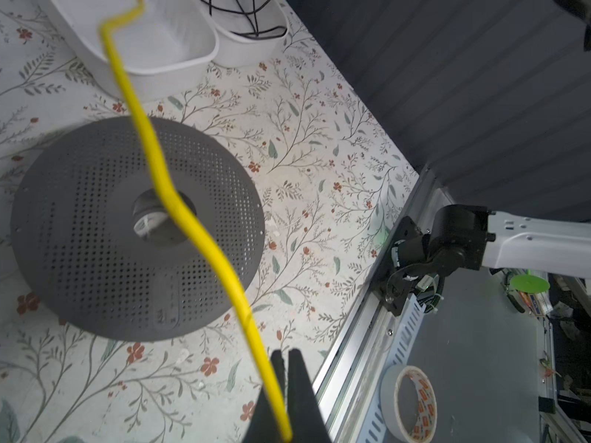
(1) The point at (481, 253) or the point at (37, 346), which one's closer?
Solution: The point at (37, 346)
(2) At what distance from the camera does the point at (548, 329) appear? A rough figure will do.
Solution: 731 millimetres
(3) Let me check the distance from the point at (298, 280) to the point at (441, 164). A rough figure will do.
Solution: 517 millimetres
